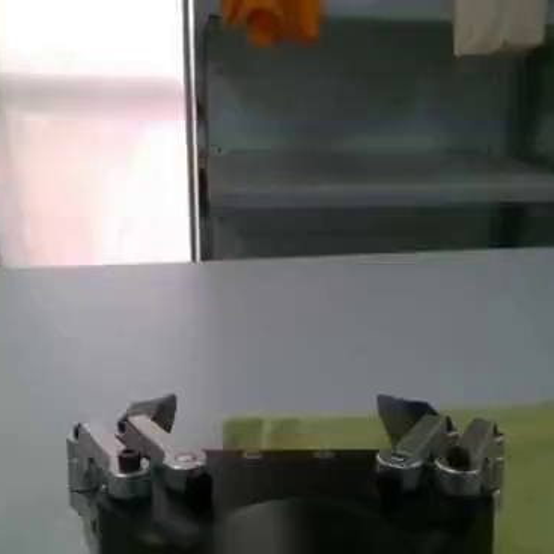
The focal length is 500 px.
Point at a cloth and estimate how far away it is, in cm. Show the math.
Position in the image: (271, 27)
Edge pixels: (226, 23), (318, 23)
Apparent size = 318 − 226 = 92 px
Actual size ≈ 17.0 cm
Distance = focal length × actual size ÷ apparent size = 500 × 17.0 ÷ 92 = 92.4 cm
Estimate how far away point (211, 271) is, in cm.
48.0
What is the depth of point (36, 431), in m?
0.272
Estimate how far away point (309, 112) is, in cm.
135.2
